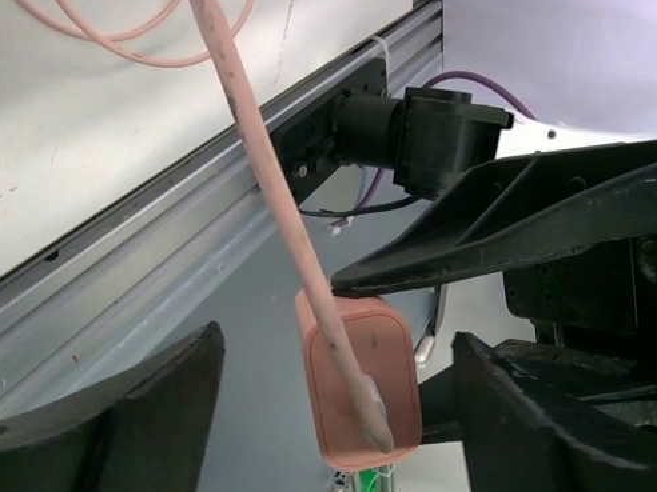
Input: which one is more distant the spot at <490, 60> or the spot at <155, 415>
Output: spot at <490, 60>
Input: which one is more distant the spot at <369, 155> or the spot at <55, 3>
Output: spot at <369, 155>
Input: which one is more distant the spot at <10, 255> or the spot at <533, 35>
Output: spot at <533, 35>
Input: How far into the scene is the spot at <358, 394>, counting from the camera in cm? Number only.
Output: 12.5
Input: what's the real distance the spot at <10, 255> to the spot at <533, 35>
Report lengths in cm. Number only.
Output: 61.0
